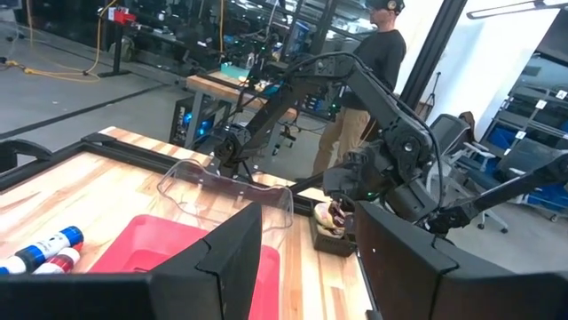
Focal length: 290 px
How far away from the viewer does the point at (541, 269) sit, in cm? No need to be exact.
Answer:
I'd estimate 300 cm.
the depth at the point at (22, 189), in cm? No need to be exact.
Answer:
I'd say 55 cm.
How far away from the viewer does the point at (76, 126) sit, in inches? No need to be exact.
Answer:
Somewhere near 108 in.
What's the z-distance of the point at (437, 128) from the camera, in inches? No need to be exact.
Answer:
It's about 99 in away.
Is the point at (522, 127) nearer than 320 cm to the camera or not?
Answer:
no
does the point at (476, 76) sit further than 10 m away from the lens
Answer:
no
